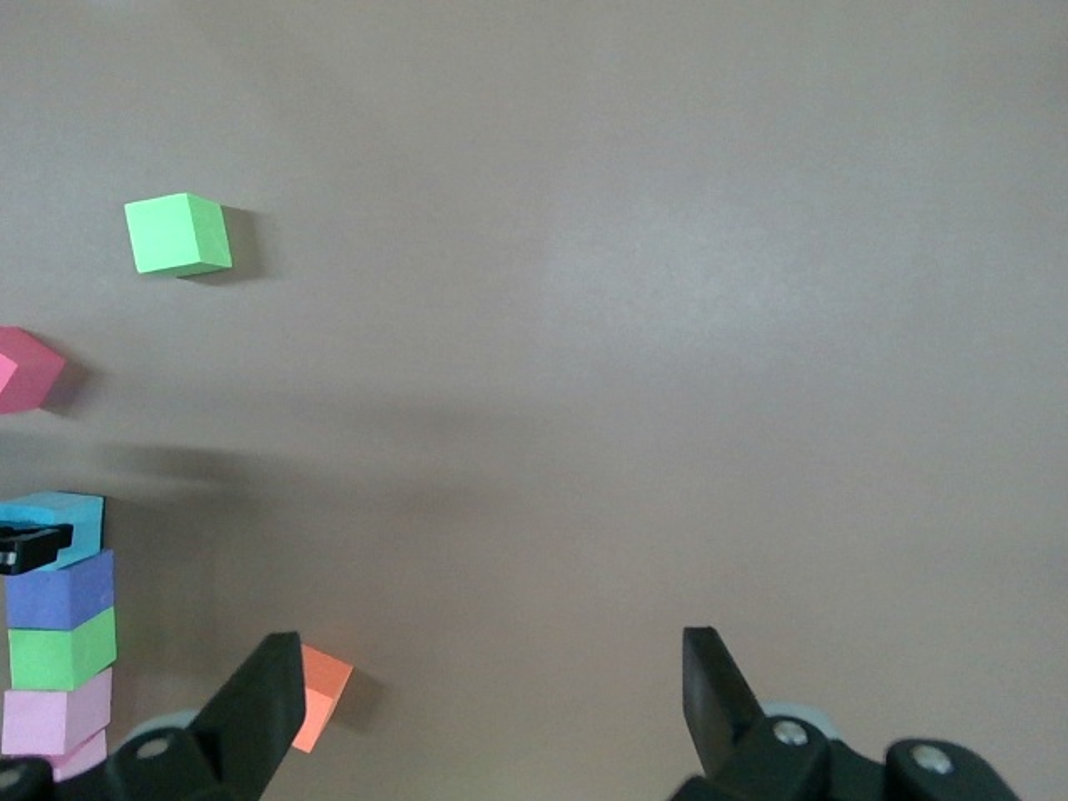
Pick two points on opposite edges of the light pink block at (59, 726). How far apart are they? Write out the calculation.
True size ~ 6.6 cm
Opposite edges: (51, 691), (66, 757)
Apparent size = sqrt((66 - 51)**2 + (757 - 691)**2) = 68 px
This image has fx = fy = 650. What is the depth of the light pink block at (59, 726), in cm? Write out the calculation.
Distance = focal length * true size / apparent size = 650 * 6.6 / 68 = 63.1 cm
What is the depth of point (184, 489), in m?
0.653
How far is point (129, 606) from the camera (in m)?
0.671
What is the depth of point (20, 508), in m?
0.599
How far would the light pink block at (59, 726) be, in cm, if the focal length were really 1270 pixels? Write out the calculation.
Distance = focal length * true size / apparent size = 1270 * 6.6 / 68 = 123.3 cm
